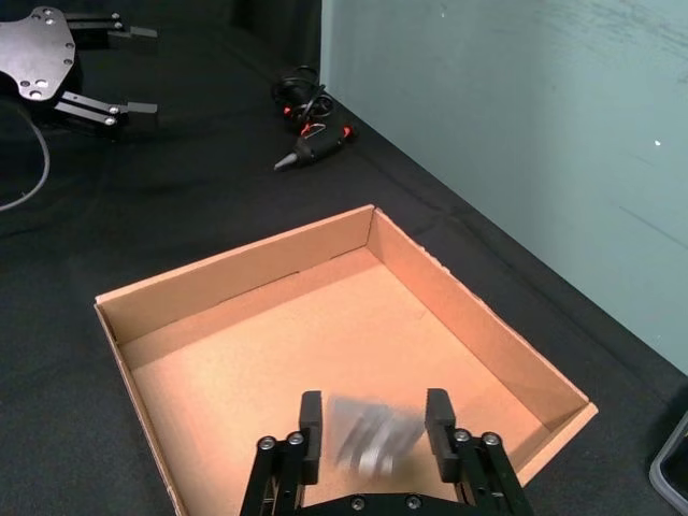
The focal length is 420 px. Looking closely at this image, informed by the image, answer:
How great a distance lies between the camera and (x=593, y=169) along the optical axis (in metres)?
0.58

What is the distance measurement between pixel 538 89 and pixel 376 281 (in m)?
0.47

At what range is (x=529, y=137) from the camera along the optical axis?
0.65m

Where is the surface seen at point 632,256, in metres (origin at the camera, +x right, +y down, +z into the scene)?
(0.394, -0.003, 0.572)

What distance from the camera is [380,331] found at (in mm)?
297

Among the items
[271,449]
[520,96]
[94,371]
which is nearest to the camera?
[271,449]

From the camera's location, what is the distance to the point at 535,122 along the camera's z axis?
2.075 ft

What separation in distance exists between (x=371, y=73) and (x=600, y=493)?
2.869ft

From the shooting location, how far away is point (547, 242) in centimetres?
67.9

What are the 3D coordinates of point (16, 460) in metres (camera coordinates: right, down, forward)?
(-0.159, 0.099, 0.205)

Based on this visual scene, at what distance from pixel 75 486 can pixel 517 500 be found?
0.658ft

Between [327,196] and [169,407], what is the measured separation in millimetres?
237

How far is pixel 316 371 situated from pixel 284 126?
12.59 inches

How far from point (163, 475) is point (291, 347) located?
0.11 m

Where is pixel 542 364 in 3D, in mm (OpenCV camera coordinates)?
(119, 64, 253)

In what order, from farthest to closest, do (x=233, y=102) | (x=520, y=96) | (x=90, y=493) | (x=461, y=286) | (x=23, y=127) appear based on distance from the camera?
(x=520, y=96)
(x=233, y=102)
(x=23, y=127)
(x=461, y=286)
(x=90, y=493)

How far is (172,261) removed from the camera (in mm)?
315

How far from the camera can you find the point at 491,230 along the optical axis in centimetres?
40.0

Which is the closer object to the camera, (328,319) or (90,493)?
(90,493)

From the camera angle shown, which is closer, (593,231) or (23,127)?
(23,127)

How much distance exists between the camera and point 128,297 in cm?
23.9

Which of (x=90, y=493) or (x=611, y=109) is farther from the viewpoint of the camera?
(x=611, y=109)

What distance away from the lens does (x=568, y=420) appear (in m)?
0.23
